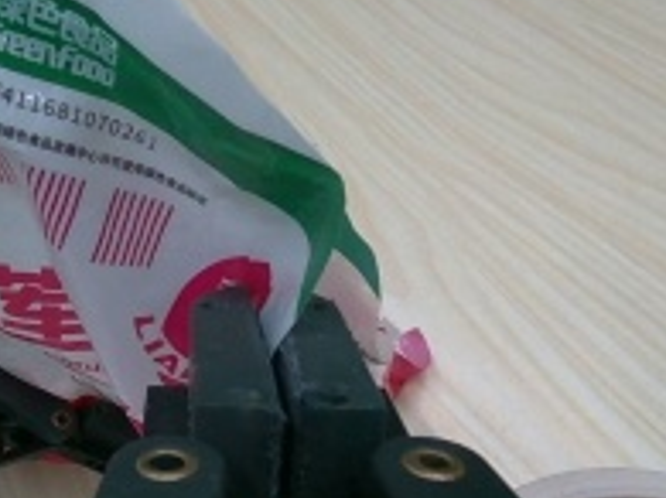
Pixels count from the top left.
In this picture, how far from the camera is the surface at (22, 363)?
Options: 12.0 inches | 2.8 inches | 5.8 inches | 24.9 inches

5.8 inches

Estimate how far the surface at (633, 155) lies from the surface at (476, 407) in the physical scene.
Options: 5.9 inches | 2.8 inches | 25.8 inches | 12.3 inches

5.9 inches

Which is the more distant of the surface at (476, 407) and the surface at (459, 492)?
Options: the surface at (459, 492) | the surface at (476, 407)

the surface at (476, 407)

hey which is further back, the surface at (633, 155) or the surface at (203, 366)
Options: the surface at (633, 155) | the surface at (203, 366)

the surface at (633, 155)

